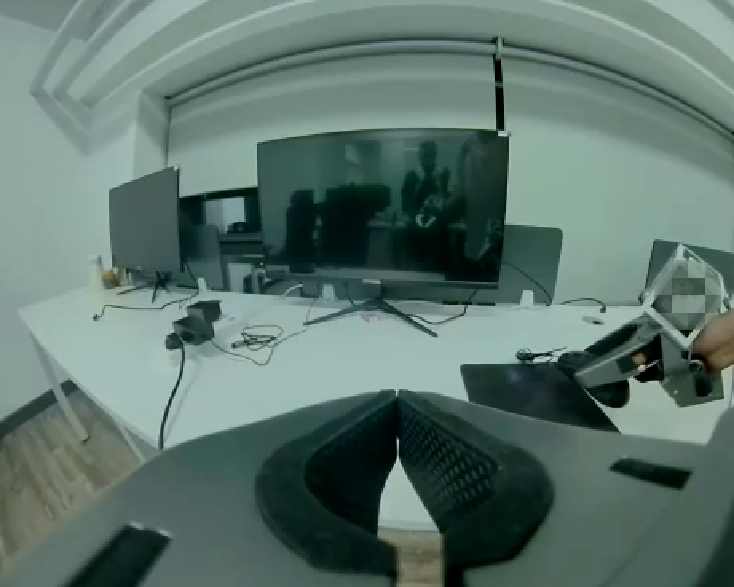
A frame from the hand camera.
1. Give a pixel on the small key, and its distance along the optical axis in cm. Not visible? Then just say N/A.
N/A
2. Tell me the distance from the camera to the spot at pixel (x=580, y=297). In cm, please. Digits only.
84.2
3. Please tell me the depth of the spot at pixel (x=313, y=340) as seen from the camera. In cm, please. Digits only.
55.5
